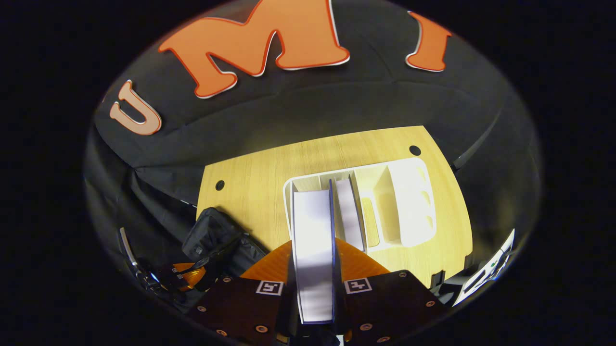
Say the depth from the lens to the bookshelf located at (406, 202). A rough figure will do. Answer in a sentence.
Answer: The camera is 308mm from the bookshelf located at (406, 202).
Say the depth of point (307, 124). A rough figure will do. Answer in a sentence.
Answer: The camera is 504mm from point (307, 124).
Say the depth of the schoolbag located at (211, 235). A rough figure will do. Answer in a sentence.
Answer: The camera is 437mm from the schoolbag located at (211, 235).
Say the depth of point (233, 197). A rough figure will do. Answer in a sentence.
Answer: The camera is 581mm from point (233, 197).
